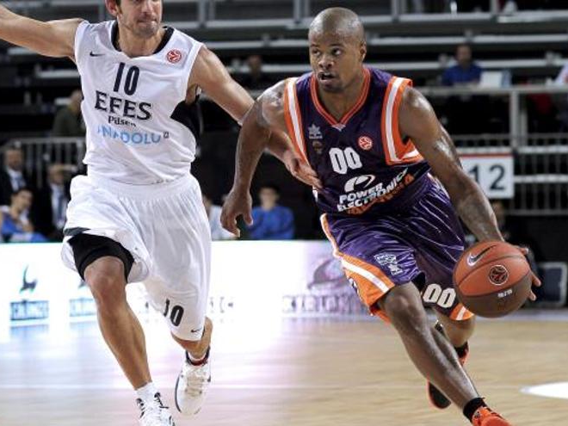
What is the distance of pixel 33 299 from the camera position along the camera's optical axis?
16301mm

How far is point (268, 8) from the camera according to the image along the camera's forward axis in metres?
24.4

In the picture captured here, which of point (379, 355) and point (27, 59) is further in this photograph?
point (27, 59)

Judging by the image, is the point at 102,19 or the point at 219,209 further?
the point at 102,19

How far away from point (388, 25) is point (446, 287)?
15.4 metres

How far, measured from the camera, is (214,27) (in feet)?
76.5

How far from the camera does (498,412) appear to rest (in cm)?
815

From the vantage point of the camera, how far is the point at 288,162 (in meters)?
7.14

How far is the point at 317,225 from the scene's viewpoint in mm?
19949

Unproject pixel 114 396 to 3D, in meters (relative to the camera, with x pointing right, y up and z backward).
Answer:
(-1.02, -1.11, -9.44)

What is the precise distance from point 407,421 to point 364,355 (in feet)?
15.2

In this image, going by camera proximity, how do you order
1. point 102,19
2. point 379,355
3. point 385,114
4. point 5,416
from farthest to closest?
1. point 102,19
2. point 379,355
3. point 5,416
4. point 385,114

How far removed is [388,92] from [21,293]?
972cm

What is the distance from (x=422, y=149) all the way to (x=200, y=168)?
13501 mm

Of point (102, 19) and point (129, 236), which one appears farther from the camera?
point (102, 19)

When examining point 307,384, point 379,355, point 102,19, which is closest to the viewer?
point 307,384

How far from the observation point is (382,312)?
22.9ft

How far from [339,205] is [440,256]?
2.00 feet

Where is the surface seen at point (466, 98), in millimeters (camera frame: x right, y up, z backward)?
(2360, 1484, -20221)

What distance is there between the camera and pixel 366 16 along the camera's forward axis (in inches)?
922

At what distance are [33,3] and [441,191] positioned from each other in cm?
1683

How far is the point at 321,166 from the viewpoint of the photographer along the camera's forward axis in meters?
7.28

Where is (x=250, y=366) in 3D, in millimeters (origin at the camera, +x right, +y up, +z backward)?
(-246, -1137, -11598)
